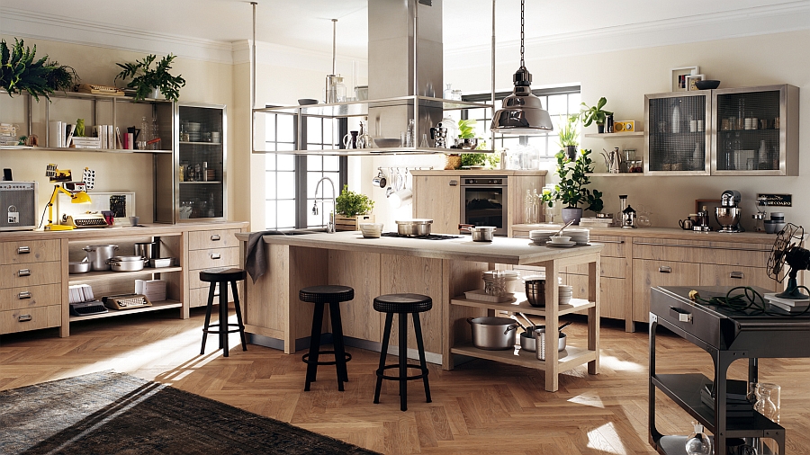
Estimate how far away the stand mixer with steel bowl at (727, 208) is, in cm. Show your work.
Endpoints: (727, 190), (727, 232)
Real span ≈ 34.9 cm
Span in the image = 232 - 190 = 42 px
Focal length ≈ 760 px
Distance from the camera = focal length * real span / span in the image = 760 * 34.9 / 42 = 631.5 cm
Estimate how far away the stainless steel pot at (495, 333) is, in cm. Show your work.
Endpoints: (470, 333), (516, 333)
Real span ≈ 30.0 cm
Span in the image = 516 - 470 = 46 px
Distance from the camera = focal length * real span / span in the image = 760 * 30.0 / 46 = 495.7 cm
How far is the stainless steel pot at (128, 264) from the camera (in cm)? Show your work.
Endpoints: (108, 264), (144, 263)
Real span ≈ 32.4 cm
Span in the image = sqrt((144 - 108)^2 + (264 - 263)^2) = 36 px
Distance from the camera = focal length * real span / span in the image = 760 * 32.4 / 36 = 684.0 cm
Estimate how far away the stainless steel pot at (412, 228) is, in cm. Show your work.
Endpoints: (395, 222), (432, 222)
Real span ≈ 28.3 cm
Span in the image = 432 - 395 = 37 px
Distance from the camera = focal length * real span / span in the image = 760 * 28.3 / 37 = 581.3 cm
